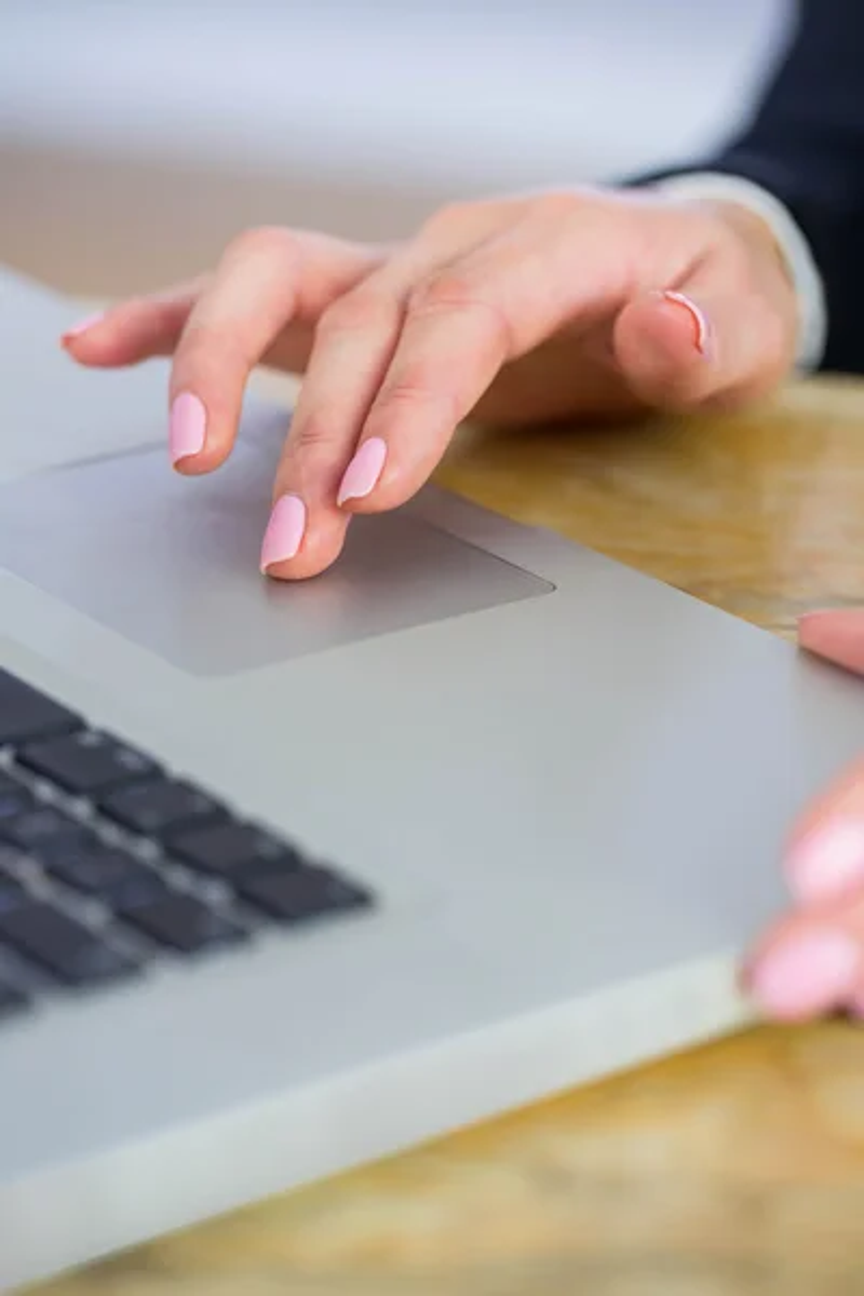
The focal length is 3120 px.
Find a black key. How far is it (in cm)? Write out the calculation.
Position in the image: (87, 763)
Opposite edges: (18, 757), (158, 770)
Size in pixels = √((158 − 18)² + (770 − 757)²) = 141 px
Real size ≈ 1.7 cm
Depth = focal length × real size / size in pixels = 3120 × 1.7 / 141 = 37.6 cm
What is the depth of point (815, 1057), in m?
0.37
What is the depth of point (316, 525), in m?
0.46
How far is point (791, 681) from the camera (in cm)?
41.3
